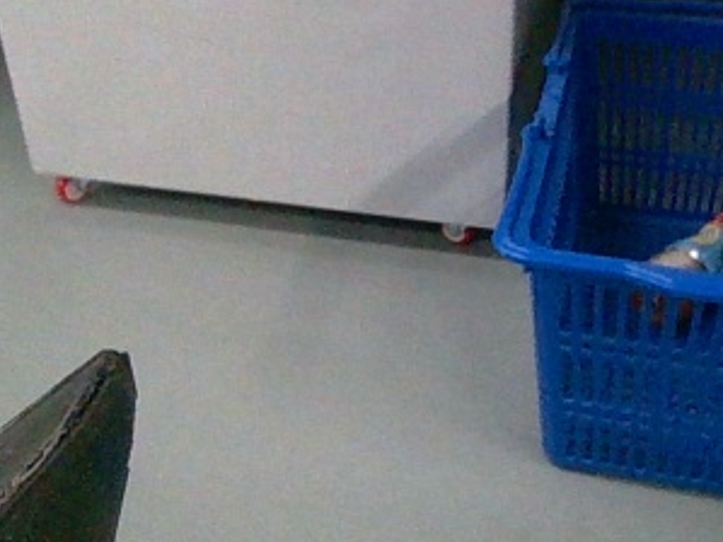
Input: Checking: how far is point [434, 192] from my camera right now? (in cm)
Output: about 92.3 cm
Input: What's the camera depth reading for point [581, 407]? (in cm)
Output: about 73.1 cm
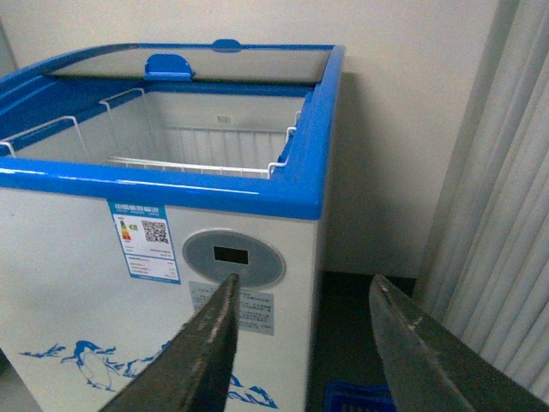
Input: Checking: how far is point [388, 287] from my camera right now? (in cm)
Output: about 8.9 cm
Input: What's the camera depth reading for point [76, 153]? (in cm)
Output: about 65.6 cm
